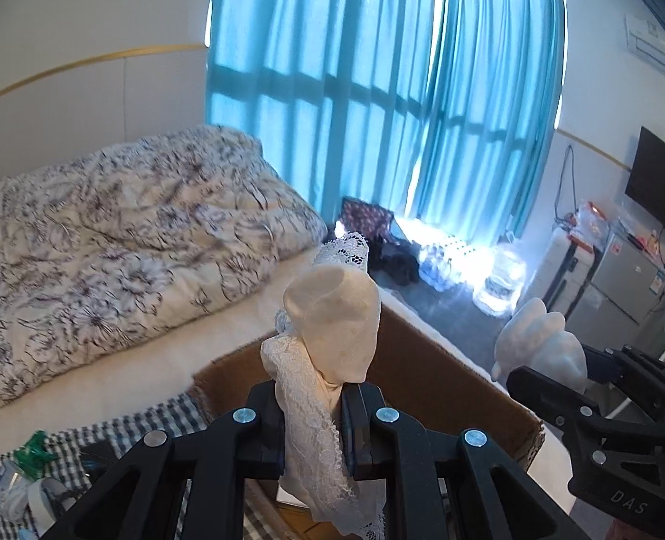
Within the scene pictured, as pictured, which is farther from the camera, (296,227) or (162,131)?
(162,131)

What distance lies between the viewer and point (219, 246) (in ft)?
1.59

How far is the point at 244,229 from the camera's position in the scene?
1.659 ft

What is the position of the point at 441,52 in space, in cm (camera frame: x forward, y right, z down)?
(154.2, 79.7, -154.5)

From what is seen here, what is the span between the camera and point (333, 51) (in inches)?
48.16

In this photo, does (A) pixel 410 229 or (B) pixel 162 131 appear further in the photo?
(A) pixel 410 229

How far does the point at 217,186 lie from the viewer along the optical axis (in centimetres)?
58.9

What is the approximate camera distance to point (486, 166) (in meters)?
1.71

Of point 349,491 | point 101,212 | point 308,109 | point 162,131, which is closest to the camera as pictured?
point 349,491

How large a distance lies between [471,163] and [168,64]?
187.8 centimetres

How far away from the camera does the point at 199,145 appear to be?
61.6cm

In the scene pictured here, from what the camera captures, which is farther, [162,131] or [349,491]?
[162,131]

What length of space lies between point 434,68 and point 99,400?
2363 mm

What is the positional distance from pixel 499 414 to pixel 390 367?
15.2 centimetres

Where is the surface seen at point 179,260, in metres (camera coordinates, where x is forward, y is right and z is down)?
(0.471, -0.272, -0.020)

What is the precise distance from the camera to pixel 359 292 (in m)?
0.09

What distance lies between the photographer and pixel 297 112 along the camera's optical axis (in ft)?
4.22

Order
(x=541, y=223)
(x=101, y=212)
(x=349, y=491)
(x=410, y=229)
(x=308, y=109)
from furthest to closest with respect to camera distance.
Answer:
1. (x=410, y=229)
2. (x=541, y=223)
3. (x=308, y=109)
4. (x=101, y=212)
5. (x=349, y=491)

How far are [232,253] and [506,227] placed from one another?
5.990ft

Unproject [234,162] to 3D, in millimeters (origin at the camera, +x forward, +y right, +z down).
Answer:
(647, -232, -263)

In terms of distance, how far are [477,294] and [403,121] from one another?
4.019 ft

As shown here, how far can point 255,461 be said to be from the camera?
63 millimetres

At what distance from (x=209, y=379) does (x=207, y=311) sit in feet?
0.81
